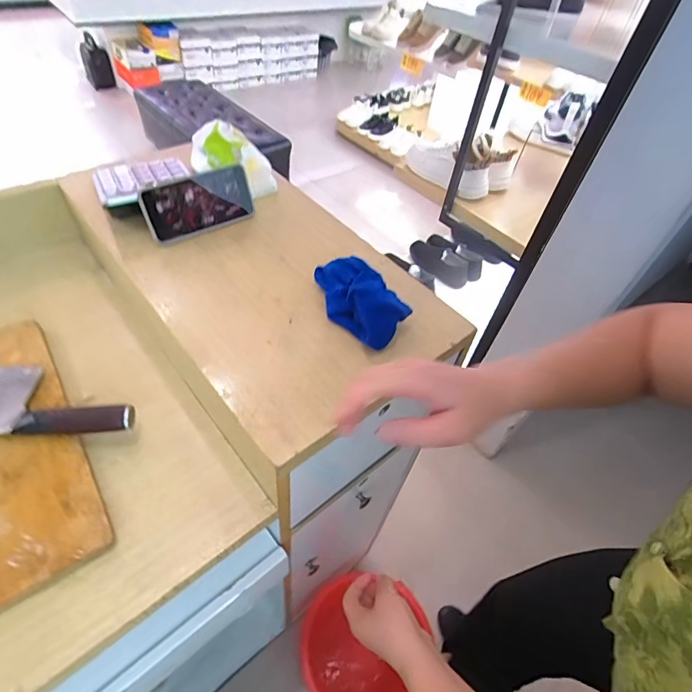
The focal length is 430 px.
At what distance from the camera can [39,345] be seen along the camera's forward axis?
541mm

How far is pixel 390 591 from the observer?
1.585 feet

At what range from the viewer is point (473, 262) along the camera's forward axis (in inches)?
62.61

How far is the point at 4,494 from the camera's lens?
0.421 m

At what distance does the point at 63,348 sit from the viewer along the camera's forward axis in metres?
0.558

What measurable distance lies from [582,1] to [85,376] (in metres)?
1.390

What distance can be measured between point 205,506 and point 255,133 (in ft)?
7.048

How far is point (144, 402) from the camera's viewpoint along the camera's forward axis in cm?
52.1

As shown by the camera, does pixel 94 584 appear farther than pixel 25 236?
No

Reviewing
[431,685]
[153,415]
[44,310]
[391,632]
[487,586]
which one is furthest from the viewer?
[487,586]

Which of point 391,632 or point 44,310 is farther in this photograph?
point 44,310

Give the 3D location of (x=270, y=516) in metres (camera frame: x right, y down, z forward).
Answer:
(-0.080, 0.182, 0.453)

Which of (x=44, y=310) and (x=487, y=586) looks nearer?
(x=44, y=310)

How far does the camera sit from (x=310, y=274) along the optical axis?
0.549 meters

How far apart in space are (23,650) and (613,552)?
729mm

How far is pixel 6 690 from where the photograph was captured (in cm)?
34.3

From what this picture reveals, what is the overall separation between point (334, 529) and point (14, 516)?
0.775 m

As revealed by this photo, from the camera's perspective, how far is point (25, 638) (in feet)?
1.199

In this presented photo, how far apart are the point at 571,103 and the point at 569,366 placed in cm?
101.2

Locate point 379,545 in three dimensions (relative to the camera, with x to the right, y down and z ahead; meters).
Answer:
(0.110, 0.659, 1.411)

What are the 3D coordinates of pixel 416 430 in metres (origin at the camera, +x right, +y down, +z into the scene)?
(0.052, 0.063, 0.315)

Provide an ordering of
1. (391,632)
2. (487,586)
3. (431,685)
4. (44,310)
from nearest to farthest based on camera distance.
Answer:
(431,685), (391,632), (44,310), (487,586)

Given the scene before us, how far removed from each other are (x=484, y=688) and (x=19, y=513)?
1.020 m
